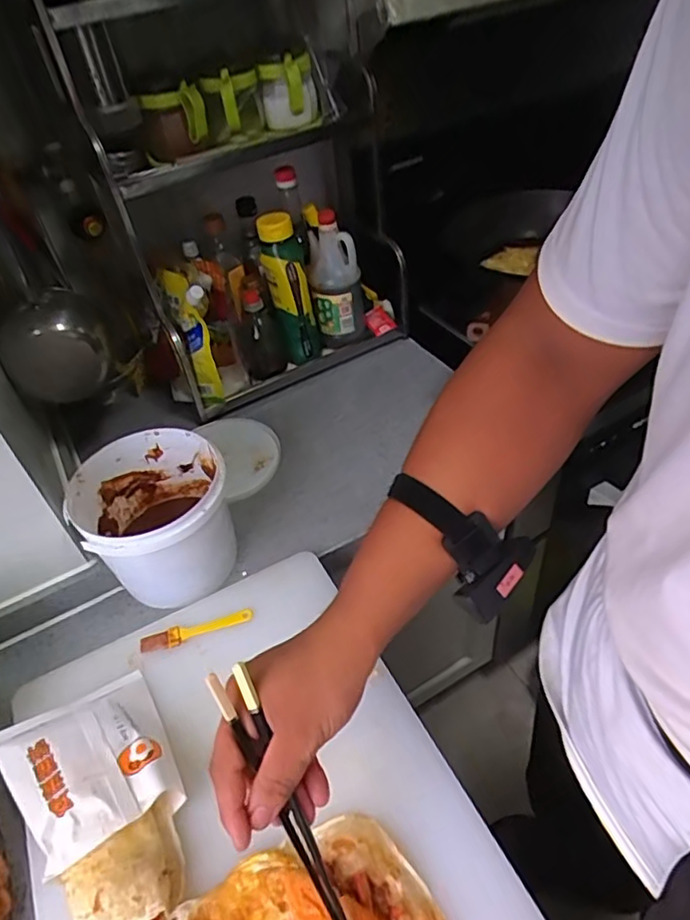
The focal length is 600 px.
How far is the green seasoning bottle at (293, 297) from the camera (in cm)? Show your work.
Edge pixels: (270, 211), (308, 361)
Real size across the line of sight ≈ 24.2 cm
Apparent size = √((308 - 270)² + (361 - 211)²) = 155 px
Depth = focal length × real size / apparent size = 600 × 24.2 / 155 = 93.7 cm
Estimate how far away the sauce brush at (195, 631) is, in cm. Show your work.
Edge pixels: (140, 649), (252, 610)
Real size across the line of sight ≈ 13.1 cm
Apparent size = √((252 - 140)² + (649 - 610)²) = 119 px
Depth = focal length × real size / apparent size = 600 × 13.1 / 119 = 66.1 cm
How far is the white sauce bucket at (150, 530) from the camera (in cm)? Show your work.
Edge pixels: (156, 428), (156, 609)
Real size across the line of sight ≈ 21.1 cm
Apparent size = 609 - 428 = 181 px
Depth = focal length × real size / apparent size = 600 × 21.1 / 181 = 69.9 cm
